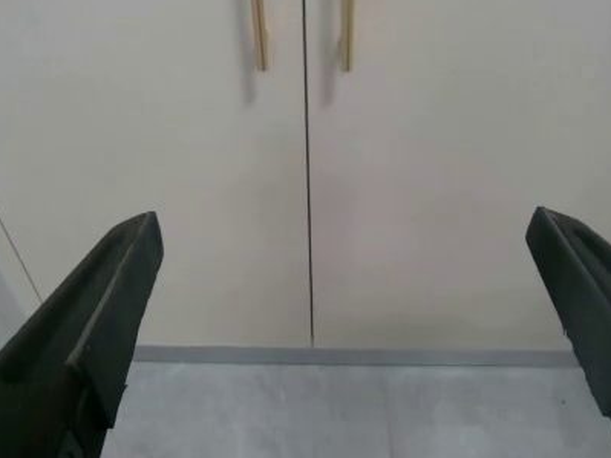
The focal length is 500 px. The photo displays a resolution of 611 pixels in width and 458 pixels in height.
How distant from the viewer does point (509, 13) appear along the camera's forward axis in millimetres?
467

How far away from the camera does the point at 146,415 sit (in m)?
0.80

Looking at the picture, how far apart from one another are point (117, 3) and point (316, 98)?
20.7 cm

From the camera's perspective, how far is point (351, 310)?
0.72 meters

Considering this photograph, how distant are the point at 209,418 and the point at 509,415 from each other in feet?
1.59

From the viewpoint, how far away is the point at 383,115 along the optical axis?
53.4 centimetres

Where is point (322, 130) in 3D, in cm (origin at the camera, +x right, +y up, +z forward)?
(1.8, 10.6, 54.7)

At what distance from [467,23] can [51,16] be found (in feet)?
1.29

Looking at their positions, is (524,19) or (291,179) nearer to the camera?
(524,19)

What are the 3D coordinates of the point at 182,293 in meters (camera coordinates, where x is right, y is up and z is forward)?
(-0.173, -0.091, 0.706)

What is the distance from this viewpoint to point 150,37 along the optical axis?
493 millimetres

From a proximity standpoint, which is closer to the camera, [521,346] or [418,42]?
[418,42]

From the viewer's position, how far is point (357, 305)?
2.340 feet

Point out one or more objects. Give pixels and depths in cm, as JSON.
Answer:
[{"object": "floor", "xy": [343, 426], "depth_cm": 78.4}, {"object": "cupboard doors", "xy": [313, 169], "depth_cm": 57.8}]

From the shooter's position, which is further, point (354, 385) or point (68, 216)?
point (354, 385)

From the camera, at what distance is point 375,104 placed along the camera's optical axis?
0.53 meters

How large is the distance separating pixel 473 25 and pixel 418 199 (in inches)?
7.90

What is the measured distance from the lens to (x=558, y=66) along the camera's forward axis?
19.48 inches
